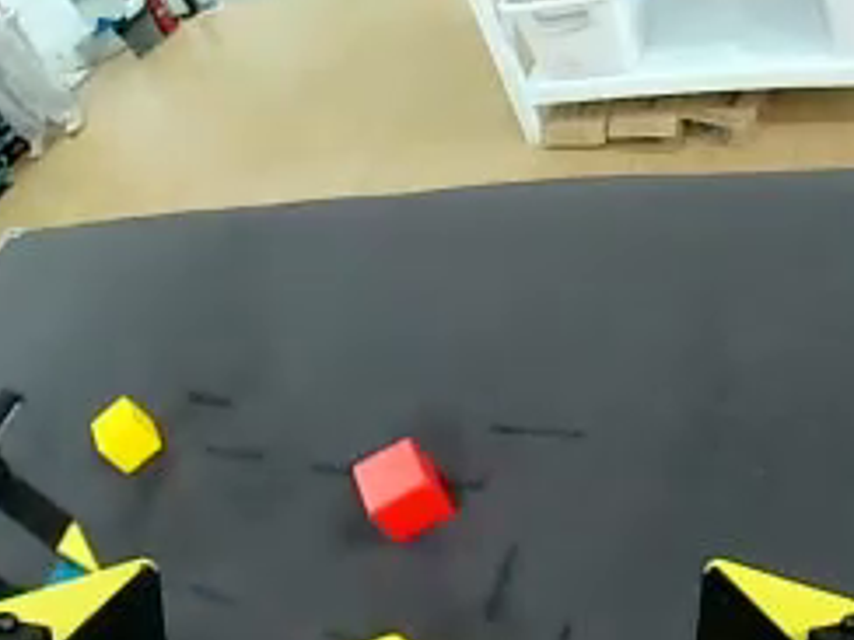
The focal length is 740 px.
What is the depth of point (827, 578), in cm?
24.1
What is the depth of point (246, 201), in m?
2.24
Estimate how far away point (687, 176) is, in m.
0.42
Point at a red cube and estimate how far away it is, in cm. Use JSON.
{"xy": [400, 480], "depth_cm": 31.5}
